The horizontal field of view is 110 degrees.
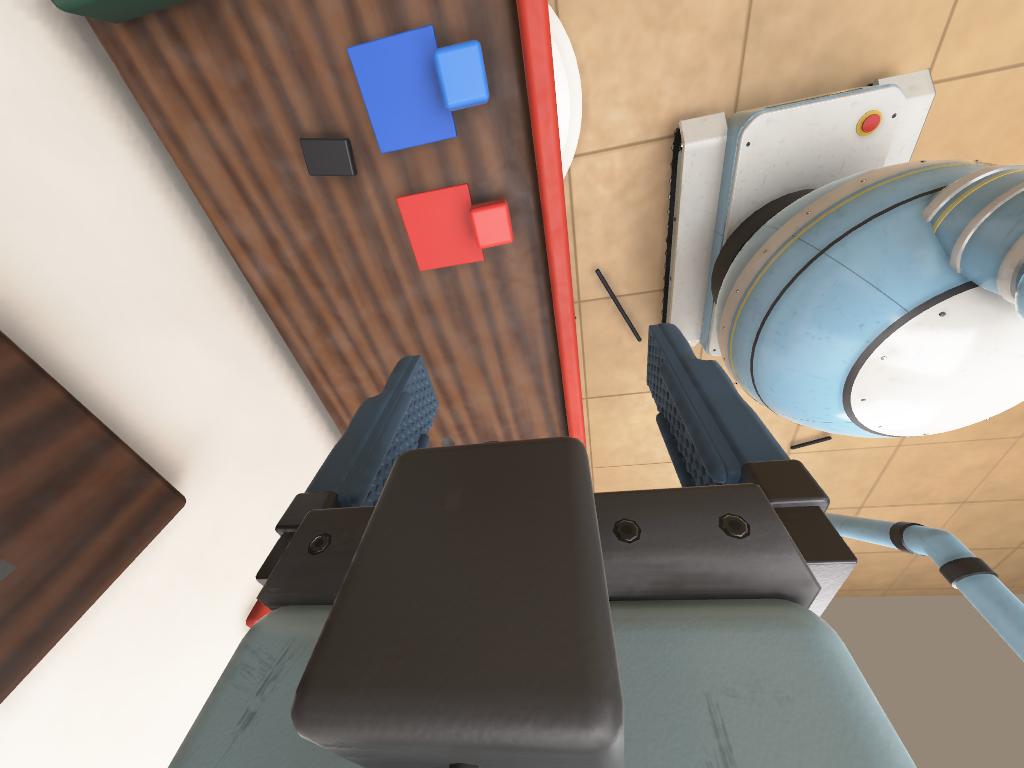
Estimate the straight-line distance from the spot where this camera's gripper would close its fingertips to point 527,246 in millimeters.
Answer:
400

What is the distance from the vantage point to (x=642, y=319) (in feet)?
4.375

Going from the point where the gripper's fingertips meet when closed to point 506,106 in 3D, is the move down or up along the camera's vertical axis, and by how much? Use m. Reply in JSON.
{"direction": "up", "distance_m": 0.317}

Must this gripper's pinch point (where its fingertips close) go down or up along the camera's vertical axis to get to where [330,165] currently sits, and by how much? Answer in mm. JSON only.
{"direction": "up", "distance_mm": 265}

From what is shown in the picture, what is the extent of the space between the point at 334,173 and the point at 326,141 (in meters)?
0.033

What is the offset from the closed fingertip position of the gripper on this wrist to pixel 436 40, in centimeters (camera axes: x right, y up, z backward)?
(-9.1, 36.4, -23.1)

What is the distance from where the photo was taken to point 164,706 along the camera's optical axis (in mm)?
425

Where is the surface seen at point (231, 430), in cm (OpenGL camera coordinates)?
(-42.5, -7.0, -54.6)

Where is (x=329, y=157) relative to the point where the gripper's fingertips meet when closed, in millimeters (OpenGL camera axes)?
(-234, 272, -286)

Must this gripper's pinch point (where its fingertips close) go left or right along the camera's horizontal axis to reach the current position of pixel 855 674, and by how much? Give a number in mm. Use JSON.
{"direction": "right", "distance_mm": 33}

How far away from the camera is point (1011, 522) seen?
186.1 centimetres

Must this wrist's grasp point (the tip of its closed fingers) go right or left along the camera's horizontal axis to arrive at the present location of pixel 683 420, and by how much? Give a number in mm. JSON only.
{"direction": "right", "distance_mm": 39}

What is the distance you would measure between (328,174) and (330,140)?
0.038 meters

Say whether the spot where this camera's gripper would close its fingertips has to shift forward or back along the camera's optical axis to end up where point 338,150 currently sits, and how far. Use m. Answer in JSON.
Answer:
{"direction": "forward", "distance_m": 0.281}

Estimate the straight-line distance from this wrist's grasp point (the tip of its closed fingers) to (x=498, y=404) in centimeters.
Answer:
52.9

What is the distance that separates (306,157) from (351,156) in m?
0.056

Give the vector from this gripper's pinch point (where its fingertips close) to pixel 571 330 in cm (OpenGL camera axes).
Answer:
(8.0, 7.3, -38.2)

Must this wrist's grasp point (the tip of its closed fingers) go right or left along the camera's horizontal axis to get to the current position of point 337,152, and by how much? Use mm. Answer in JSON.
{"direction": "left", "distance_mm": 223}

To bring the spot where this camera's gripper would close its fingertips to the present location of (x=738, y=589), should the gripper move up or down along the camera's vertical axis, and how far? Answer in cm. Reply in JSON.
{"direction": "down", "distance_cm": 3.8}

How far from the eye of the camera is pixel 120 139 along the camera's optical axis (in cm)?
44.4
